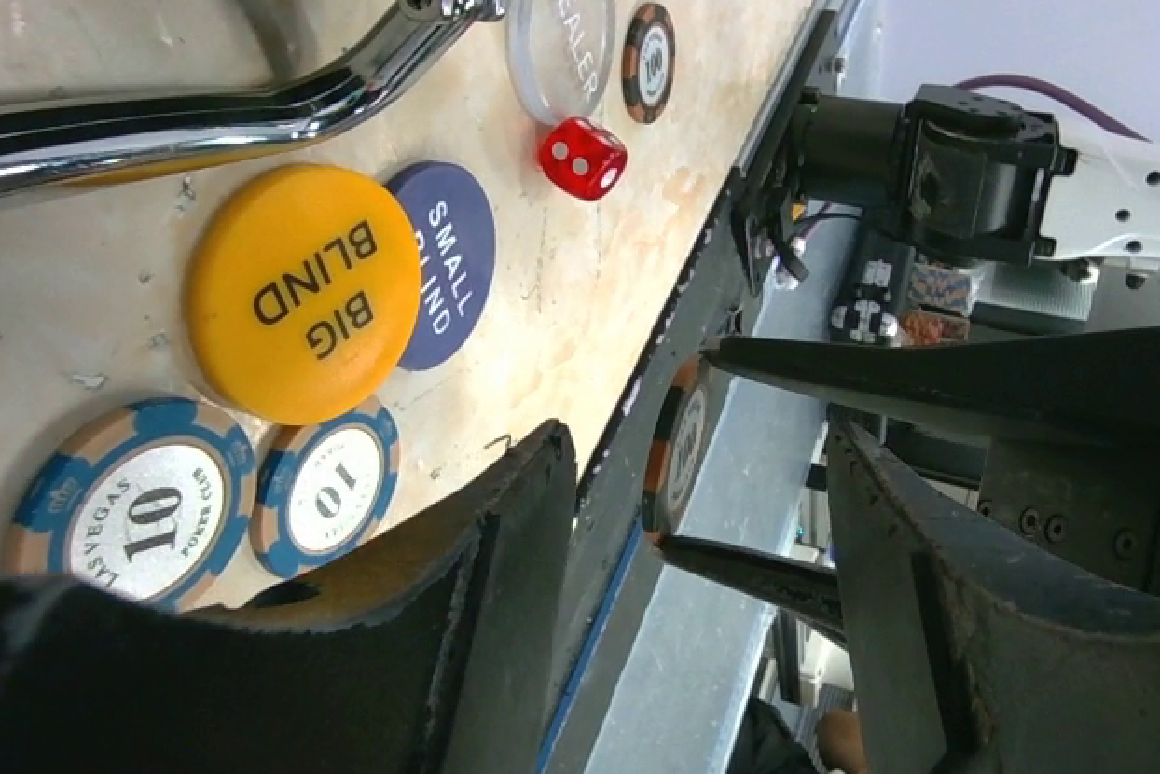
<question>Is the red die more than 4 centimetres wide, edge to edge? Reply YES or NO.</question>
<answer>NO</answer>
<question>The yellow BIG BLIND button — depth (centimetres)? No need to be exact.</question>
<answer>Approximately 14 centimetres.</answer>
